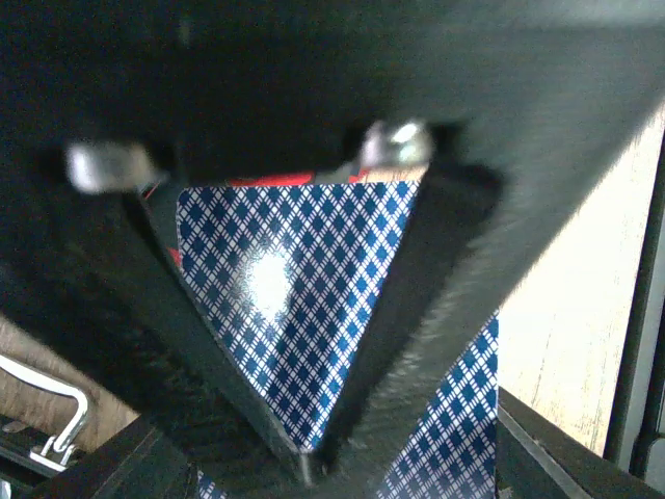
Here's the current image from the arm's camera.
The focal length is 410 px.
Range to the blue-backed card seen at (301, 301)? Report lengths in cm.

7.5cm

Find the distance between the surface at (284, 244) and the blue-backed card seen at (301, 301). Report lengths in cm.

1.1cm

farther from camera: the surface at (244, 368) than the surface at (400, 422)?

yep

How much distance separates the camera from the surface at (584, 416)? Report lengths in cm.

24.9cm

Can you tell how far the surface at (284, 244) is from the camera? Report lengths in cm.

7.5cm

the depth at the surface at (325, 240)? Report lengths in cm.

7.4cm

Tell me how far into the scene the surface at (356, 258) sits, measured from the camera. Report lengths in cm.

7.4cm

